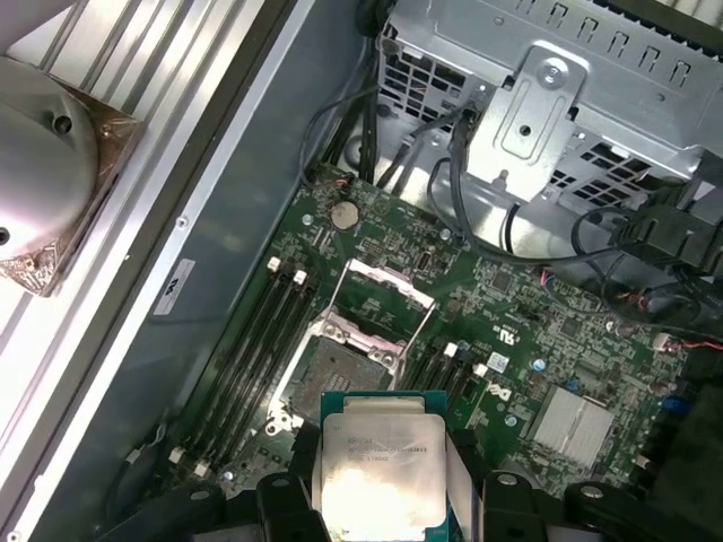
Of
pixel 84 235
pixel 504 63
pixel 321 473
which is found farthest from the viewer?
pixel 84 235

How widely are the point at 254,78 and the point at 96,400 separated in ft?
0.47

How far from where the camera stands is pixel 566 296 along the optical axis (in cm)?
32.2

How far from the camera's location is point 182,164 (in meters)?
0.18

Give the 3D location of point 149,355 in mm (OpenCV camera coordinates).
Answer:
(-106, 40, 227)

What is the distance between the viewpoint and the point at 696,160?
0.805ft

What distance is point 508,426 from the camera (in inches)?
12.44

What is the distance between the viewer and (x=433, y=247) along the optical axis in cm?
31.5

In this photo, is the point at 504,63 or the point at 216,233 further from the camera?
the point at 504,63

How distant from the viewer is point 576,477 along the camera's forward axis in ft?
1.02

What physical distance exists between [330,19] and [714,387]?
0.32 m

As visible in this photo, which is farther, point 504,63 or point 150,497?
point 150,497

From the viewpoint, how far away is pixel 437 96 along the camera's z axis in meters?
0.29

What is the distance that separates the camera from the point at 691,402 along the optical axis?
0.30 metres

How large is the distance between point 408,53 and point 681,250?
0.19 m

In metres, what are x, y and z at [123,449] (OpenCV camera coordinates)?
(-0.139, 0.103, 0.263)

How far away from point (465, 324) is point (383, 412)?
178 millimetres

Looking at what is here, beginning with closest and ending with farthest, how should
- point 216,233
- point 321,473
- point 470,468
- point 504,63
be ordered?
1. point 470,468
2. point 321,473
3. point 216,233
4. point 504,63

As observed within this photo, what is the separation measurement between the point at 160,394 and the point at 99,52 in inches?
11.39

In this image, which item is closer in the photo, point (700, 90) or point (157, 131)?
point (700, 90)

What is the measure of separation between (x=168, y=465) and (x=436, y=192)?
0.918 ft

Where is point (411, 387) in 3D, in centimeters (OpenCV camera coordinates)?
(3.7, 7.8, 31.4)

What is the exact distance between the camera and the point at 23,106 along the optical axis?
0.30m
